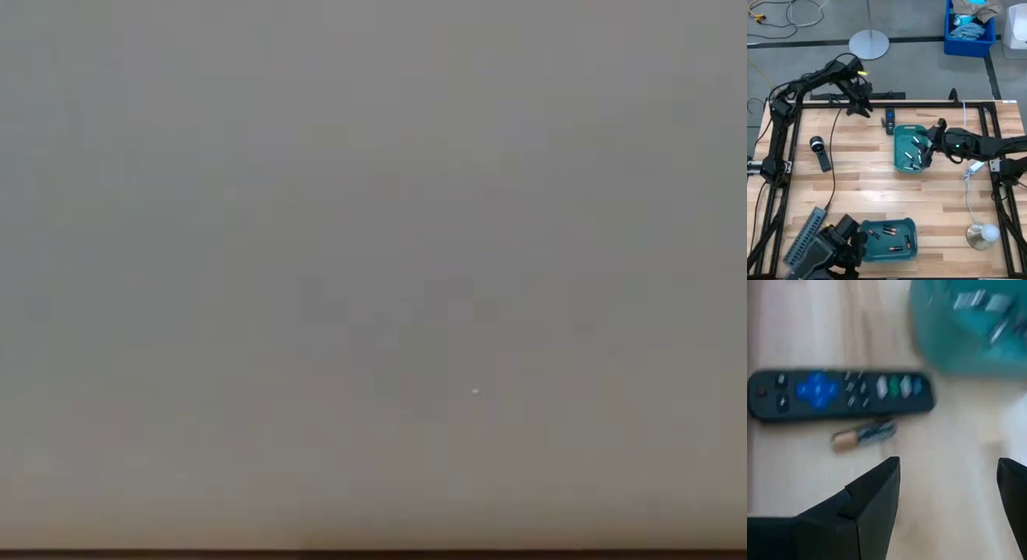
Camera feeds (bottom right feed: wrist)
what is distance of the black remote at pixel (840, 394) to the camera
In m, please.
Maybe 0.192 m.
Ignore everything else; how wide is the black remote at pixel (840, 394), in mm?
I'd estimate 39 mm.
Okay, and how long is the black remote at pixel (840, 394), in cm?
I'd guess 13.9 cm.
